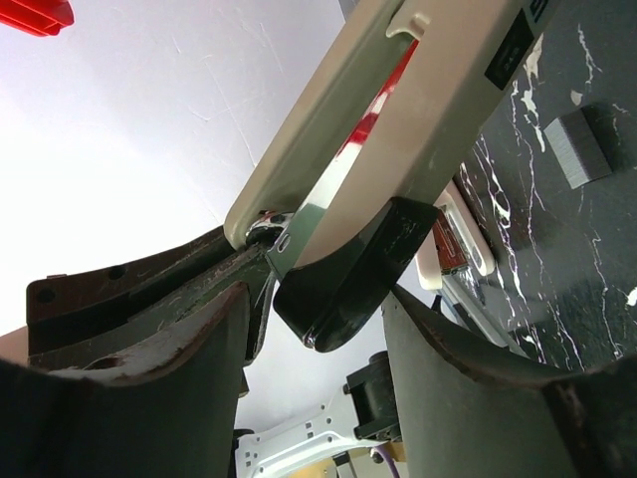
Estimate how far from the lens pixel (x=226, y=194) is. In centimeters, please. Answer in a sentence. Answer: It's about 66.6 cm away.
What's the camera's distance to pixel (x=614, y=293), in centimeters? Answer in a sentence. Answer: The camera is 15.2 cm from pixel (x=614, y=293).
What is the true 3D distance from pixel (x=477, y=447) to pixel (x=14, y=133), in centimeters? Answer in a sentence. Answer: My estimate is 80.1 cm.
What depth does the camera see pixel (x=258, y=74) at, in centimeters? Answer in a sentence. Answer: It's about 60.1 cm away.
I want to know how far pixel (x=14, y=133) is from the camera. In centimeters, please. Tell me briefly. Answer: 62.8 cm or so.
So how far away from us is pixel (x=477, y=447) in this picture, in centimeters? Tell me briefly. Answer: 6.3 cm, roughly.
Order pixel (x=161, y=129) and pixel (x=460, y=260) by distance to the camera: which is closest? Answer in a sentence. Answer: I'd say pixel (x=460, y=260).
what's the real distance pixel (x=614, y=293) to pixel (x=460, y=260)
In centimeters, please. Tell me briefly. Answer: Roughly 14.6 cm.
